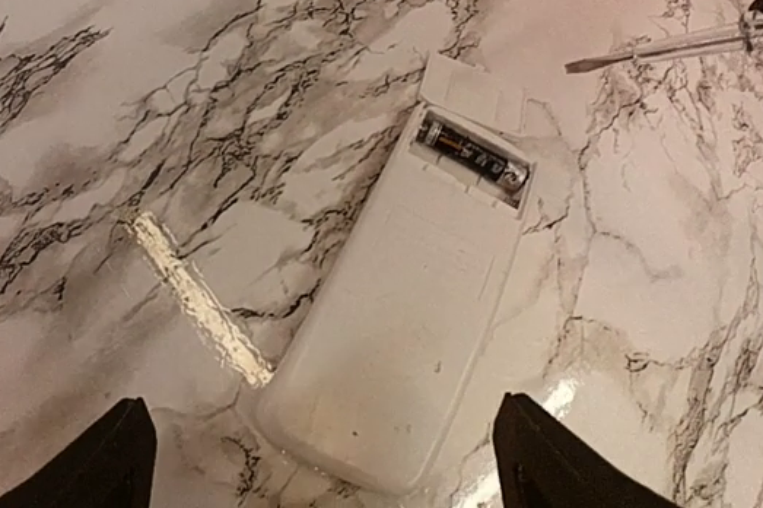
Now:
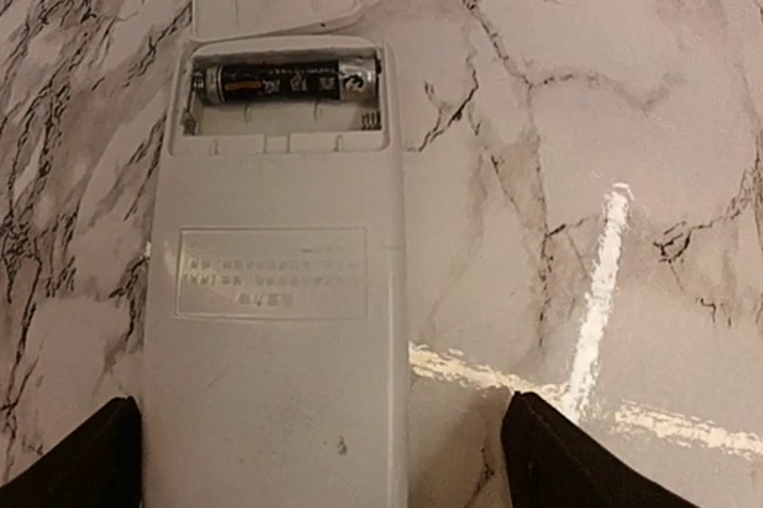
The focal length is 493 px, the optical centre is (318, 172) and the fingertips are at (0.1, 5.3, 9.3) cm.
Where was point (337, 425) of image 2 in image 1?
[440, 353]
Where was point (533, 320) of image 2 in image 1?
[544, 361]
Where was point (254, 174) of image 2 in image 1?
[445, 195]
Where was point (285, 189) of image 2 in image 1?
[460, 212]
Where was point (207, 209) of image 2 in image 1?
[413, 200]
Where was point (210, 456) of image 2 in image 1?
[358, 339]
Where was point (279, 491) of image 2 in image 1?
[390, 377]
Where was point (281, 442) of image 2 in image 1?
[405, 349]
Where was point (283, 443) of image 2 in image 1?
[406, 349]
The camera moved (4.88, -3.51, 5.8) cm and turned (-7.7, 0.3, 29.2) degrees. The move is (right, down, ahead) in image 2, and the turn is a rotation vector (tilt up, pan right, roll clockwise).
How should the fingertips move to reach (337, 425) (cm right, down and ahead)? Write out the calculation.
Same point in image 1: (440, 353)
Lens distortion: large, but it has little effect on this depth
Corrected for the turn = (440, 353) rotated by (7.7, -0.3, -29.2) degrees = (488, 205)
Disparity in y = 205 - 425 = -220 px
Pixels from centre = 205 - 172 = 33 px
Depth = (focal length * move down - pixels from centre * move ahead) / disparity = (493 * (-3.51) - 33 * 5.8) / (-220) = (-1730.43 - 191.4) / (-220) = -1921.83 / (-220) = 8.7 cm
Right of the camera: about 0.4 cm
Down from the camera: about 4.9 cm
From the fingertips = (right, down, depth) - fingertips = (0.4, 4.9, 8.7) - (0.1, 5.3, 9.3) = (0.3, -0.4, -0.6) cm
If I closed now, would that point be between the fingertips? yes
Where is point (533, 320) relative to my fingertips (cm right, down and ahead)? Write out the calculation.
Same point in image 1: (544, 361)
Lens distortion: large, but it has little effect on this depth
Corrected for the turn = (544, 361) rotated by (7.7, -0.3, -29.2) degrees = (581, 163)
Disparity in y = 163 - 320 = -157 px
Pixels from centre = 163 - 172 = -9 px
Depth = (focal length * move down - pixels from centre * move ahead) / disparity = (493 * (-3.51) - (-9) * 5.8) / (-157) = (-1730.43 - (-52.2)) / (-157) = -1678.23 / (-157) = 10.7 cm
Right of the camera: about 5.1 cm
Down from the camera: about 3.5 cm
From the fingertips = (right, down, depth) - fingertips = (5.1, 3.5, 10.7) - (0.1, 5.3, 9.3) = (5.0, -1.8, 1.4) cm
If I closed now, would that point be between the fingertips? no
